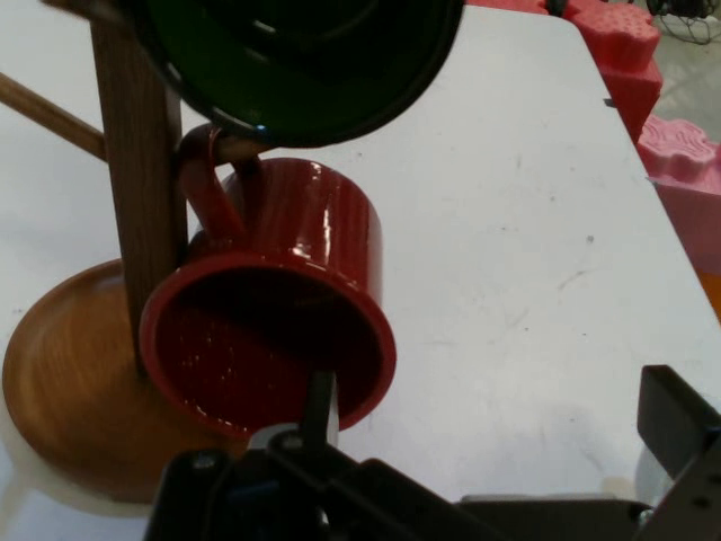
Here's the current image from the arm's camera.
**Give me the depth of the green mug located at (299,68). [inches] No need to be exact.**
The camera sees the green mug located at (299,68) at a depth of 9 inches.

**Quick one: depth of the surface at (24,198) in inches? No need to be exact.**
The distance between the lens and the surface at (24,198) is 18 inches.

**The wooden stand located at (138,192) vs the surface at (8,140): is the first one nearer the camera? True or false?**
true

**Pick the farther one: the surface at (518,123) or the surface at (584,352).**
Comparing the surface at (584,352) and the surface at (518,123), the more distant object is the surface at (518,123).

**How far from the wooden stand located at (138,192) is the green mug located at (299,68) in inches? No need to be exact.**
The Euclidean distance from the green mug located at (299,68) to the wooden stand located at (138,192) measures 3 inches.

**Of the two, the surface at (107,72) and the surface at (357,357), which one is farther back?**
Between the surface at (107,72) and the surface at (357,357), the more distant from the lens is the surface at (357,357).

